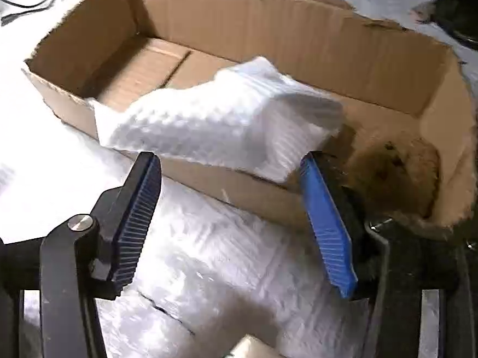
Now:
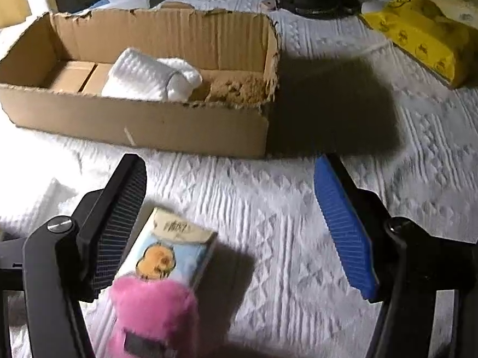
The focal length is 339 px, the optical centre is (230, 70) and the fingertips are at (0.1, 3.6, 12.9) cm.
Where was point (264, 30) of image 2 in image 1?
[443, 64]
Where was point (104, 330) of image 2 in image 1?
out of view
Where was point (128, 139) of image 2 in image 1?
[222, 193]
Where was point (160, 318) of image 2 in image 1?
out of view
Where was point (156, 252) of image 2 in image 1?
out of view
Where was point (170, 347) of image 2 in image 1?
out of view
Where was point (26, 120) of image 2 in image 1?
[76, 122]
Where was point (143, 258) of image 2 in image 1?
out of view
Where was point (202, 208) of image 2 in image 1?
[309, 324]
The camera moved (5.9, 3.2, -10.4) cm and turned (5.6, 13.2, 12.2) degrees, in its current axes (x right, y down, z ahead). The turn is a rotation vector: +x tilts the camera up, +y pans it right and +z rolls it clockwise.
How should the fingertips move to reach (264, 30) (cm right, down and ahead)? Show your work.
In image 1: (443, 64)
Lens distortion: too large to triangulate
Depth ~ 32.6 cm
Right of the camera = (x - centre x) * depth / focal length = (264 - 230) * 32.6 / 339 = 3.3 cm
Down from the camera = (y - centre y) * depth / focal length = (30 - 70) * 32.6 / 339 = -3.8 cm
From the fingertips = (right, down, depth) - fingertips = (3.3, -3.8, 32.6) - (0.1, 3.6, 12.9) = (3.2, -7.4, 19.7) cm
Would closing now pinch that exact spot? no
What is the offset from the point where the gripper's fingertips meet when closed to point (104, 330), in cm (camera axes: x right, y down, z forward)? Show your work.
In image 1: out of view, so can't triangulate
Depth ~ 15.3 cm
Right of the camera ~ -7.8 cm
Down from the camera ~ 16.3 cm
From the fingertips = (right, down, depth) - fingertips = (-7.8, 16.3, 15.3) - (0.1, 3.6, 12.9) = (-7.9, 12.7, 2.4) cm
Would closing now pinch that exact spot? no
